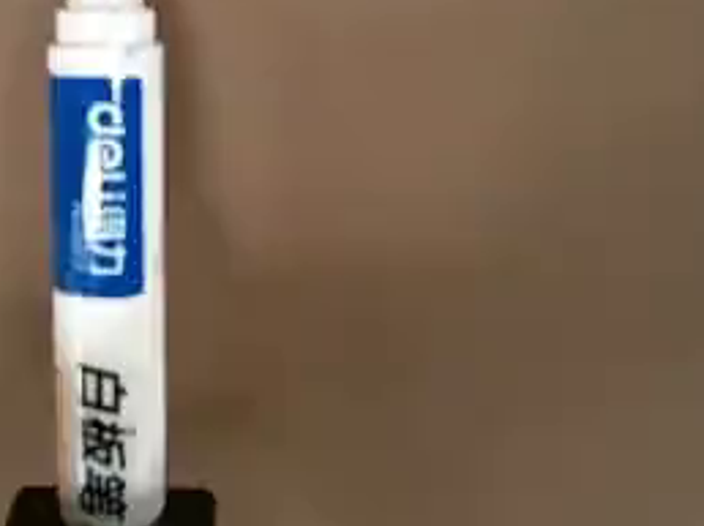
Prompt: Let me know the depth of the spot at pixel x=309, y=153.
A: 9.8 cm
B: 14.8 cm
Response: B: 14.8 cm

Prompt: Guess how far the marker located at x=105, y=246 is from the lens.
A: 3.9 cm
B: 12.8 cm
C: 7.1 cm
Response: B: 12.8 cm

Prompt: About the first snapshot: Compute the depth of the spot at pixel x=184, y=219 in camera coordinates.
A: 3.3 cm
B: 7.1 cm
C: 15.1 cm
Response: C: 15.1 cm

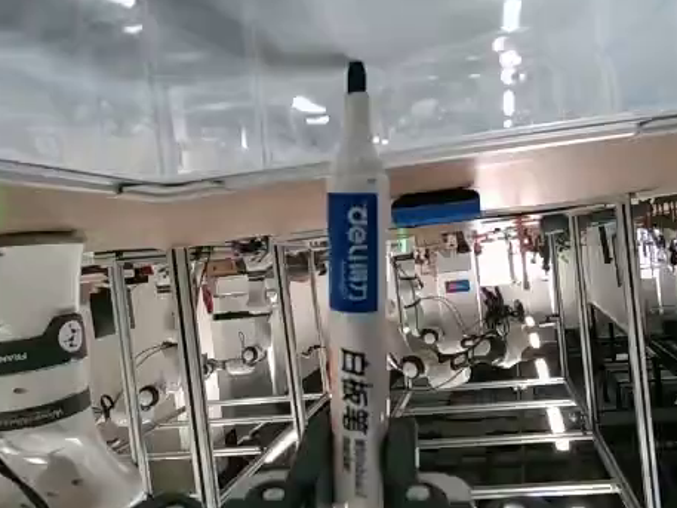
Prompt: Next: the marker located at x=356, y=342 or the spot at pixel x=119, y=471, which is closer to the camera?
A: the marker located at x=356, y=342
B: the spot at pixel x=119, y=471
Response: A: the marker located at x=356, y=342

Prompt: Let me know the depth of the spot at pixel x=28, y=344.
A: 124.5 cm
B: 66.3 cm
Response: B: 66.3 cm

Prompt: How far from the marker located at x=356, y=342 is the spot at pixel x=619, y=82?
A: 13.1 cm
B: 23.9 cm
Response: A: 13.1 cm

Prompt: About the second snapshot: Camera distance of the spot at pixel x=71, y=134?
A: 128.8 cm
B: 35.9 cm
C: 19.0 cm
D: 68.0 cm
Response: C: 19.0 cm

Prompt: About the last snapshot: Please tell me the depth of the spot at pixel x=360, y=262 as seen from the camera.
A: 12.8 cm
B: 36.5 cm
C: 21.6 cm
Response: A: 12.8 cm

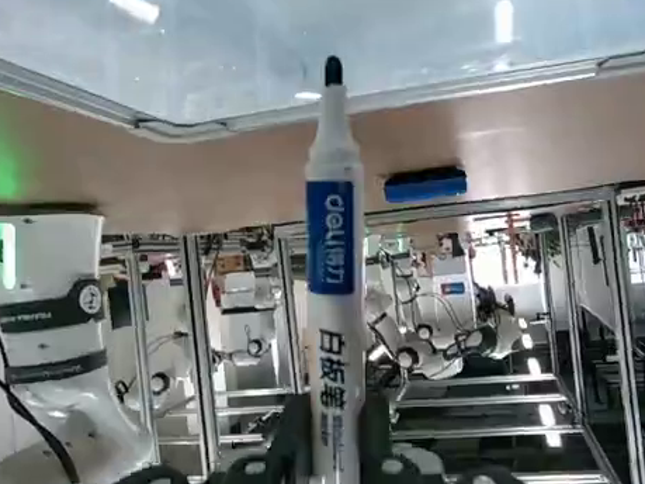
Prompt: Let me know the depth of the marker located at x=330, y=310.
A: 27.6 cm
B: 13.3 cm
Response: B: 13.3 cm

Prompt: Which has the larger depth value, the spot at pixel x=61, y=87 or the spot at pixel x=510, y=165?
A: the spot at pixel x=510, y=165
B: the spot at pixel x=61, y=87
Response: A: the spot at pixel x=510, y=165

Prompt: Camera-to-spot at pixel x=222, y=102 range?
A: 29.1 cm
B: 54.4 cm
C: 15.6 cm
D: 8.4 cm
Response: A: 29.1 cm

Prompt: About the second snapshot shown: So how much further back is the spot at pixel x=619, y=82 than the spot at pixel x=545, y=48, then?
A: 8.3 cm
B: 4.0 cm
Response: B: 4.0 cm

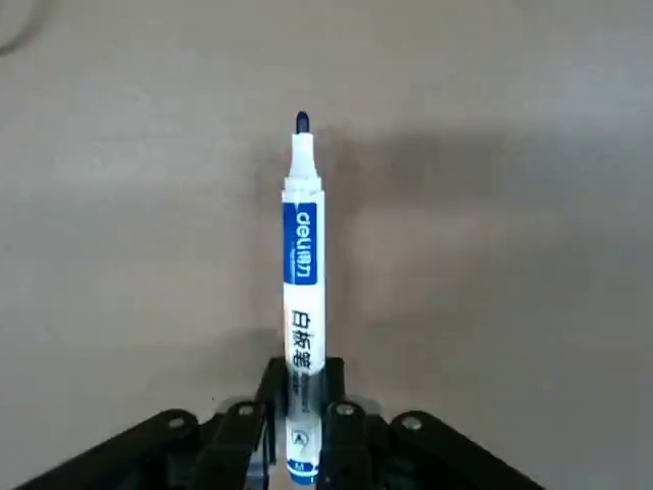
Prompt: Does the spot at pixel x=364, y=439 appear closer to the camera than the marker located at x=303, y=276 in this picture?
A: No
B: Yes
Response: B: Yes

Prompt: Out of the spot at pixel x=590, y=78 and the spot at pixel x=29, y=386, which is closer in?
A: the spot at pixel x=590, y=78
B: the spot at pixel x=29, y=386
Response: A: the spot at pixel x=590, y=78

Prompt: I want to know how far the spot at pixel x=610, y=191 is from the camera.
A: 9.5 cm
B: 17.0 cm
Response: B: 17.0 cm

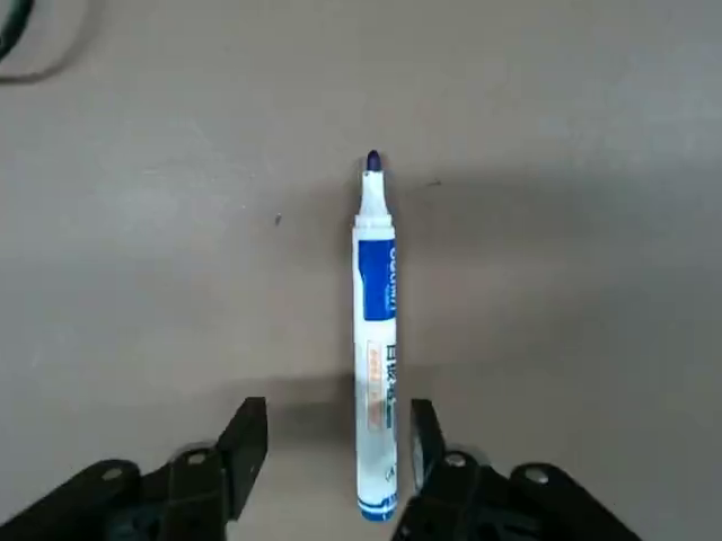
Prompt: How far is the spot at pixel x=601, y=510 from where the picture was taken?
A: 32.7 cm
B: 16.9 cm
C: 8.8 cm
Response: C: 8.8 cm

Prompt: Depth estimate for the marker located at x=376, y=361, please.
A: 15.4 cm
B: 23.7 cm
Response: A: 15.4 cm

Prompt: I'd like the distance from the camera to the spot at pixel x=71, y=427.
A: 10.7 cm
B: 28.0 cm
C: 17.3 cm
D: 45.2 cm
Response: C: 17.3 cm

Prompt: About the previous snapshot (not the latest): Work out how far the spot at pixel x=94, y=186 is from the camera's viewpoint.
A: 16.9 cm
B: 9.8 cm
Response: A: 16.9 cm

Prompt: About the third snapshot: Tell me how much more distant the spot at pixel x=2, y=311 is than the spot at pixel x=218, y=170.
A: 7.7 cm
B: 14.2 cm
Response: B: 14.2 cm

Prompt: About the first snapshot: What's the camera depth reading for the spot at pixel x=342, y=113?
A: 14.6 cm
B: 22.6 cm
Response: A: 14.6 cm

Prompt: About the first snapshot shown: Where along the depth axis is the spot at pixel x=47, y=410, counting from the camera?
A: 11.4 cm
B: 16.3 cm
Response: B: 16.3 cm

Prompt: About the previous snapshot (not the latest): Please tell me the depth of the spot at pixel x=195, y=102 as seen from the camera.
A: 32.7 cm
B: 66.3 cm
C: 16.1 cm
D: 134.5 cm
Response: C: 16.1 cm

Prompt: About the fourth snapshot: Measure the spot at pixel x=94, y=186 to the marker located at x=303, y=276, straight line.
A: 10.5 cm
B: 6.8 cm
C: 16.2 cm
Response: A: 10.5 cm

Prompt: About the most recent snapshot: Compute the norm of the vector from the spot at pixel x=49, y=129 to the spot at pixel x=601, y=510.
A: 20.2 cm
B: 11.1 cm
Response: A: 20.2 cm

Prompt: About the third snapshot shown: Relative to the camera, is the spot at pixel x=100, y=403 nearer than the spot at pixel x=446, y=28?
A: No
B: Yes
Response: A: No

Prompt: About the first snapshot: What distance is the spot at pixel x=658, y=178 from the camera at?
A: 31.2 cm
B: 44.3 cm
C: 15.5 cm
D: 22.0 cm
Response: C: 15.5 cm

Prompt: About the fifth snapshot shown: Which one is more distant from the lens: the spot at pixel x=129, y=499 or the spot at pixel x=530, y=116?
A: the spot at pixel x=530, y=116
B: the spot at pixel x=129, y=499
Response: A: the spot at pixel x=530, y=116

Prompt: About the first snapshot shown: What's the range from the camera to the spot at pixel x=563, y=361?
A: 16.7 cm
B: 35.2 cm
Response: A: 16.7 cm

